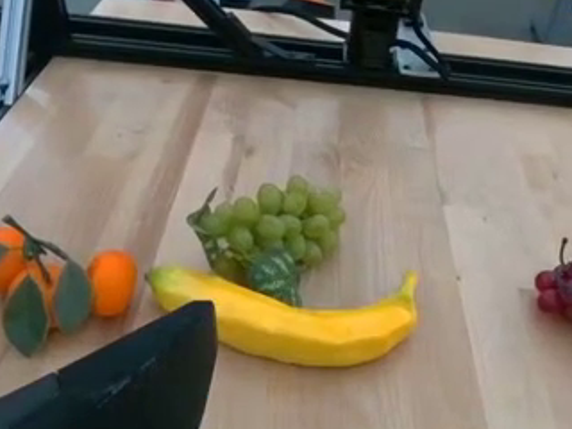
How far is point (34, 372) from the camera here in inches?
14.63

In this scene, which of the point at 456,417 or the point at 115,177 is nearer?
the point at 456,417

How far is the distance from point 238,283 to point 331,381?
0.09m

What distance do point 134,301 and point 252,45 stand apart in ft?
1.16

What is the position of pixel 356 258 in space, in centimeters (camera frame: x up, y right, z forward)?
(-3.5, 5.7, 45.7)

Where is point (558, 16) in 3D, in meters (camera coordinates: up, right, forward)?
(0.981, 1.350, 2.719)

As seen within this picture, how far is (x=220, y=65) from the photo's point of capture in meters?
0.67

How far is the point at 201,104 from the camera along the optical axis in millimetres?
619

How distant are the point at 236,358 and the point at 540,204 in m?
0.32

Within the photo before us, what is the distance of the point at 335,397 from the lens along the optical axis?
14.27 inches

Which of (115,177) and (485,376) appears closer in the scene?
(485,376)

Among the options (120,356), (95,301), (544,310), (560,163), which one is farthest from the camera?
(560,163)

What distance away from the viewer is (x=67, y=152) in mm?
543

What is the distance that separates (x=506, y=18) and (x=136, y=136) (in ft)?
9.65

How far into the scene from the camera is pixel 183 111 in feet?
1.99

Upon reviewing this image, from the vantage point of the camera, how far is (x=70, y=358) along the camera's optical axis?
1.245ft

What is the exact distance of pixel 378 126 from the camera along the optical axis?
60.6cm

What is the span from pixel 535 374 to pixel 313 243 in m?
0.18

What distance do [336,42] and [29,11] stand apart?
33.4 centimetres

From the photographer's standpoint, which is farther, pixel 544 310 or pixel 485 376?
pixel 544 310

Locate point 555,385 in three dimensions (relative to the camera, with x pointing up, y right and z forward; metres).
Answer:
(-0.116, 0.183, 0.372)

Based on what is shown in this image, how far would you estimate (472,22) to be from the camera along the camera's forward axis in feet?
9.60

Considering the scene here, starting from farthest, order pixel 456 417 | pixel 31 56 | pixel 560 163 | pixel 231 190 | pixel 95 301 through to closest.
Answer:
pixel 31 56
pixel 560 163
pixel 231 190
pixel 95 301
pixel 456 417
